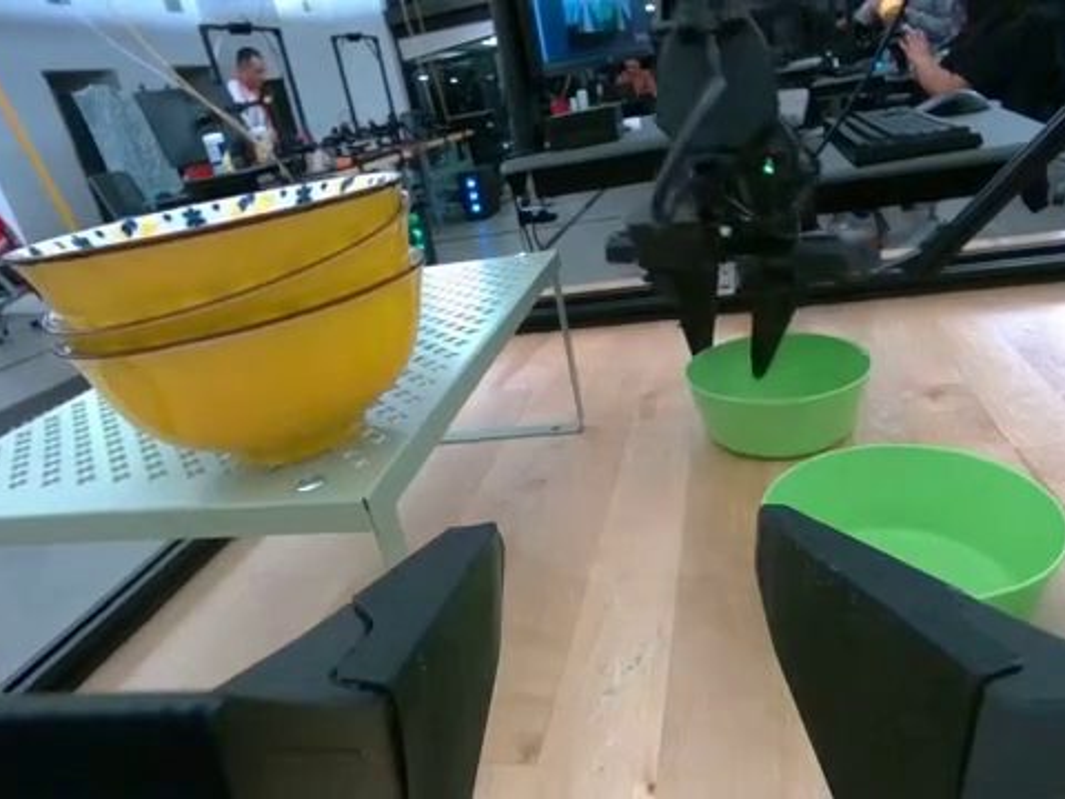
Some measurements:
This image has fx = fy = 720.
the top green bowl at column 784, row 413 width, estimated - 9.9 centimetres
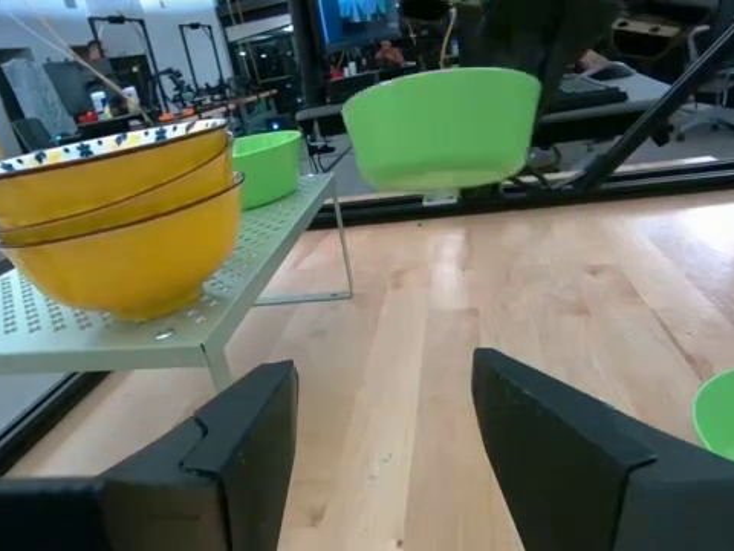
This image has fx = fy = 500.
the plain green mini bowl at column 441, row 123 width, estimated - 6.3 centimetres
